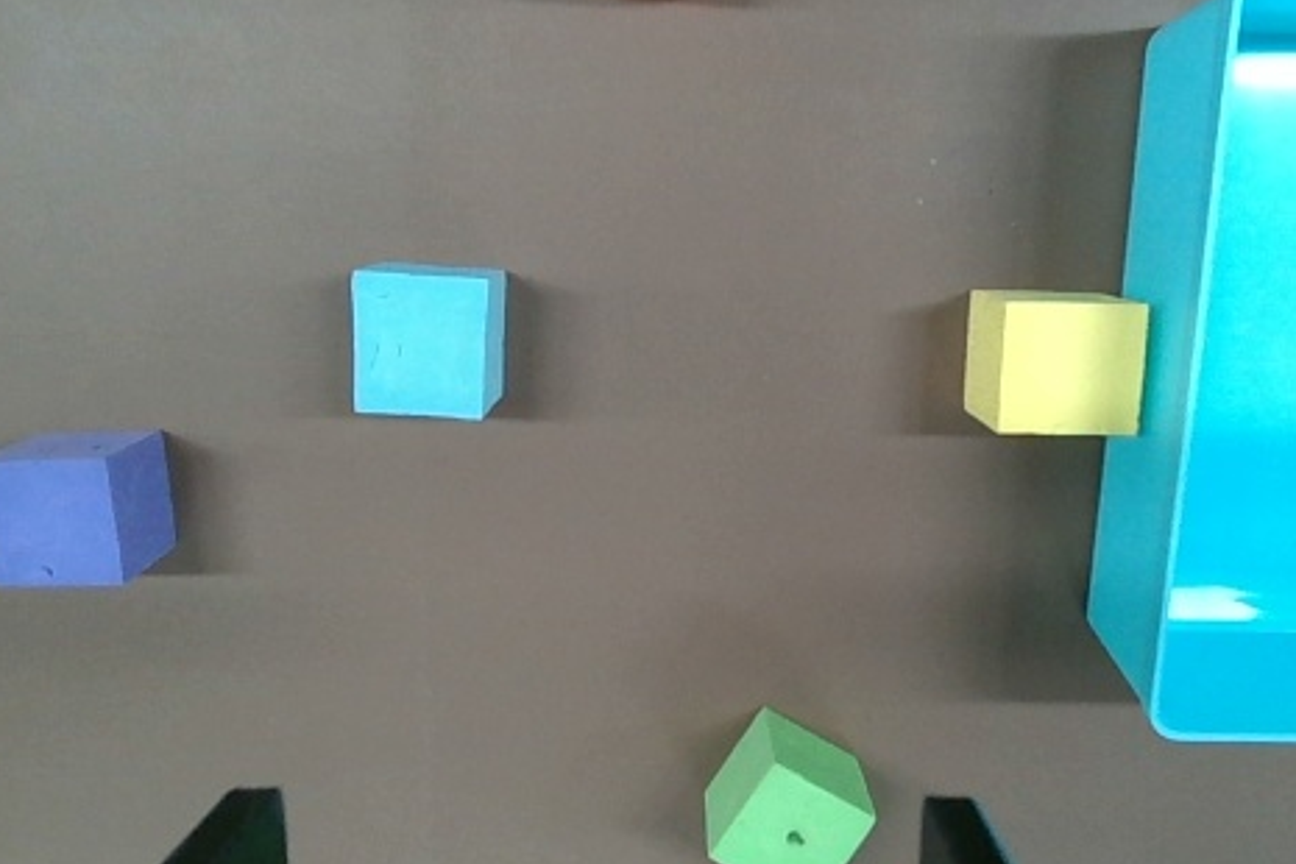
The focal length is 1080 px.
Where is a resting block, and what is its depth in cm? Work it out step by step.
Position in the image: (792, 812)
Edges: (720, 772), (856, 848)
Size in the image = √((856 − 720)² + (848 − 772)²) = 156 px
Physical size ≈ 7.9 cm
Depth = focal length × physical size / size in the image = 1080 × 7.9 / 156 = 54.7 cm
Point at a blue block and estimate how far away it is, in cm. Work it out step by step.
Position in the image: (427, 319)
Edges: (425, 415), (429, 265)
Size in the image = √((429 − 425)² + (415 − 265)²) = 150 px
Physical size ≈ 6.7 cm
Depth = focal length × physical size / size in the image = 1080 × 6.7 / 150 = 48.2 cm
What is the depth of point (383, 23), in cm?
50.3
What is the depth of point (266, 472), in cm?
54.8
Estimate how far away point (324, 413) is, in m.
0.54
